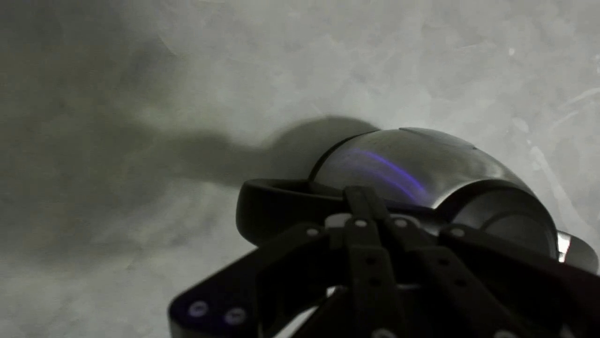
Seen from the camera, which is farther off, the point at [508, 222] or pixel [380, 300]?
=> The point at [508, 222].
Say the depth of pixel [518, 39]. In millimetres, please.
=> 411mm.
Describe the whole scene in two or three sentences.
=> A black gripper with visible screws reaches in from the bottom of the view toward a rounded metallic object with black parts and a bluish-purple reflection. The surface behind it is a mottled grey, and a dark shadow stretches across it to the left.
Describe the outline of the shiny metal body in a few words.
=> Rounded, with a curved edge.
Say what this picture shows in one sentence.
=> A dark robot gripper is over a shiny silver kettle with a black handle, set against a mottled grey surface.
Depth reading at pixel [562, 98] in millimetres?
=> 420mm.
